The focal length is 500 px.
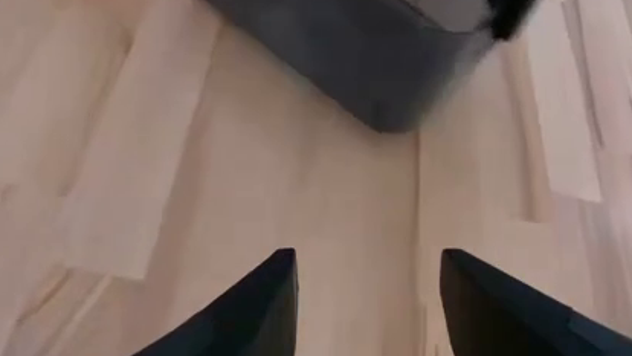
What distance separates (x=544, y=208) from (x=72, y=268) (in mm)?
274

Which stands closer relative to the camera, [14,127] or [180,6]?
[14,127]

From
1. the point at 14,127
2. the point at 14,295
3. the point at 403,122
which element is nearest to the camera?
the point at 14,295

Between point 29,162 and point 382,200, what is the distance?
0.187m

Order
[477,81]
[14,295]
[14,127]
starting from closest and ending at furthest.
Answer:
1. [14,295]
2. [14,127]
3. [477,81]

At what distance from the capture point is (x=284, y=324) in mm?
86

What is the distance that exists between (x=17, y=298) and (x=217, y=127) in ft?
0.424

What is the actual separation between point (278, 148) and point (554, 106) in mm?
217

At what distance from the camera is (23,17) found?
290mm

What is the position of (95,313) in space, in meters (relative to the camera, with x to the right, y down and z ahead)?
(-0.099, 0.061, 0.224)

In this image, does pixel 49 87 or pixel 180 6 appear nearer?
pixel 49 87

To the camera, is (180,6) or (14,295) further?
(180,6)

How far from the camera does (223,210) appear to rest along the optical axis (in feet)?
0.862

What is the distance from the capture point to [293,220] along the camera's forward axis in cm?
26.9

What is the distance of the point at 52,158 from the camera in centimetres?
25.4

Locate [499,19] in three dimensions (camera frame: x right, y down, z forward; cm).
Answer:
(10.4, -9.0, 27.6)

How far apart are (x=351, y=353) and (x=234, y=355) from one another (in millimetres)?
194

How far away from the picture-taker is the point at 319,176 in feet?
0.939

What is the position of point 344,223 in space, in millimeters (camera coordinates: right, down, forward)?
(16, 26, 275)

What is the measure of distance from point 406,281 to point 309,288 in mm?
55

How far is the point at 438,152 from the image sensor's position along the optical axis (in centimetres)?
31.6

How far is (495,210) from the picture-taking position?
305 mm

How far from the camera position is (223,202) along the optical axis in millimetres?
265
